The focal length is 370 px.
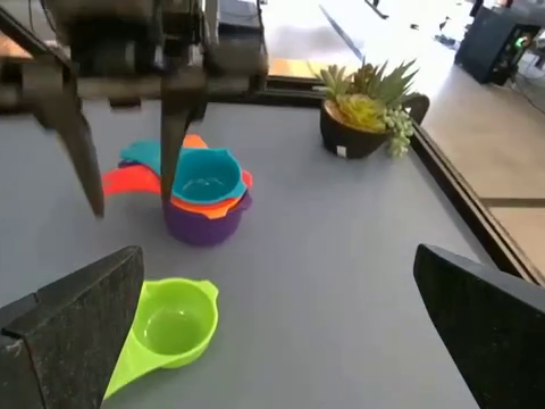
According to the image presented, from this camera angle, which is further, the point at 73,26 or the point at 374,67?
the point at 374,67

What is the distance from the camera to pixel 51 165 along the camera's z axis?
1.357ft

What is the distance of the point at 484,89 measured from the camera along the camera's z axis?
2948 millimetres

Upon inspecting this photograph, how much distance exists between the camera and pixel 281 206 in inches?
16.76

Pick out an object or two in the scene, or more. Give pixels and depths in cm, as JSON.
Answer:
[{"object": "potted plant", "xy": [369, 108], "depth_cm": 47.2}]

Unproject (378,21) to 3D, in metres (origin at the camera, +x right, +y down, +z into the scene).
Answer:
(1.092, -1.894, 3.853)

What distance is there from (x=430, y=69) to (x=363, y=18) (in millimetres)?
1182

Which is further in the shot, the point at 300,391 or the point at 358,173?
the point at 358,173

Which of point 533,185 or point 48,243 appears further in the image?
point 533,185

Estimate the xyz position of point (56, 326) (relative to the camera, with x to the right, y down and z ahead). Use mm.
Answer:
(-39, 22, 64)

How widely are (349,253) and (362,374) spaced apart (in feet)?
0.410

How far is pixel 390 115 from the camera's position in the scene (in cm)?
48.9

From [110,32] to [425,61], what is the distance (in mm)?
3475

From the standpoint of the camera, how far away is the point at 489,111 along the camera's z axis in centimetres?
265.1

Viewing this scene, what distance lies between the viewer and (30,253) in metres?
0.325

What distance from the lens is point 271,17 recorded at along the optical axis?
3.328 metres

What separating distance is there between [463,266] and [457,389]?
0.271 metres

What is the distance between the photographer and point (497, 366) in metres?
0.079
